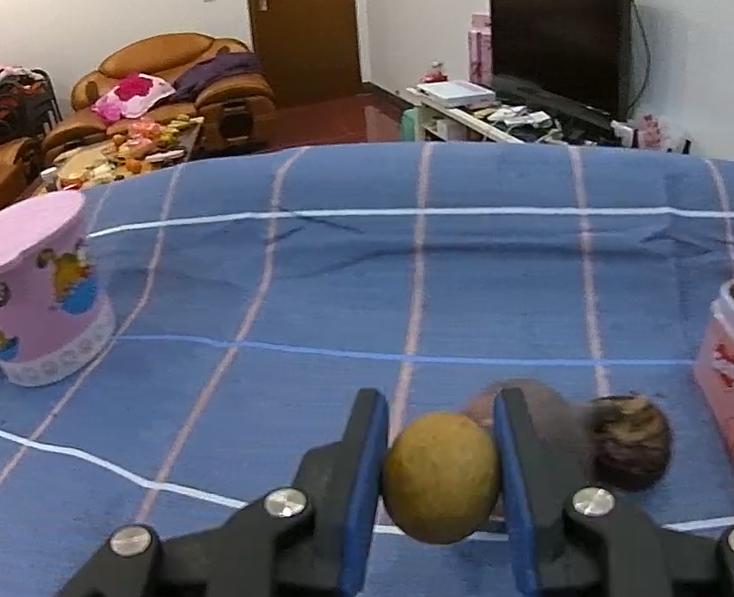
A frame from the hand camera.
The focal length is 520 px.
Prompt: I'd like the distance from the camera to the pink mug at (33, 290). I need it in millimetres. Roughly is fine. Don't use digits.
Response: Two hundred thirty-two millimetres

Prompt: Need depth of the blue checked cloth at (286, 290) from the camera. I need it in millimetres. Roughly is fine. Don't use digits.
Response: Two hundred ninety-two millimetres

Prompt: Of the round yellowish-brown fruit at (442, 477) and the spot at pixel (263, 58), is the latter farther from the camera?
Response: Yes

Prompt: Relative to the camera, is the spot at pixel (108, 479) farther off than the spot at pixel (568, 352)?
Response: No

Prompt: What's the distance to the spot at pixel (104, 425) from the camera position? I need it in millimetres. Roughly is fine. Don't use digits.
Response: Two hundred twenty-three millimetres

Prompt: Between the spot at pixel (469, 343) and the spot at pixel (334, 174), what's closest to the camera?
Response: The spot at pixel (469, 343)

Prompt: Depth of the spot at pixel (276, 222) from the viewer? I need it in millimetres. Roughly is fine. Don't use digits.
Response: Three hundred nine millimetres

